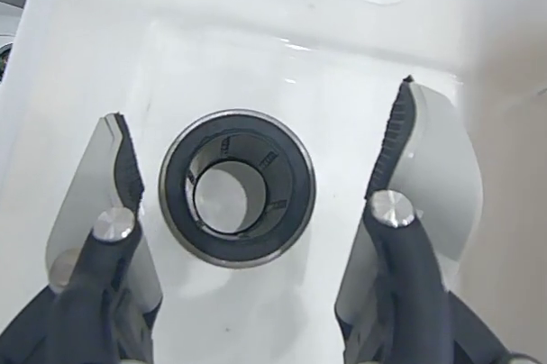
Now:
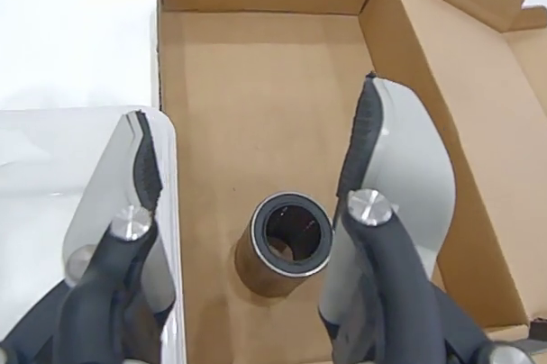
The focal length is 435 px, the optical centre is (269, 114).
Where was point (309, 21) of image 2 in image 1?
out of view
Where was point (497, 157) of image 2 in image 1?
out of view
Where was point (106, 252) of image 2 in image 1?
on the gripper
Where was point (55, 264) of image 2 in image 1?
[339, 143]
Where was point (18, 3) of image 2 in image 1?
out of view
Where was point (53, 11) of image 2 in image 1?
out of view
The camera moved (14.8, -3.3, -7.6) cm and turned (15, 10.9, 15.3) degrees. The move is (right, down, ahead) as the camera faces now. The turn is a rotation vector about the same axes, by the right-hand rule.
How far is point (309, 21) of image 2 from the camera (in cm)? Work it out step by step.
Match in image 1: out of view, so can't triangulate
Depth ≈ 43.8 cm
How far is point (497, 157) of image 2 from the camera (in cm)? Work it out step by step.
Match in image 1: out of view, so can't triangulate
Depth ≈ 33.1 cm
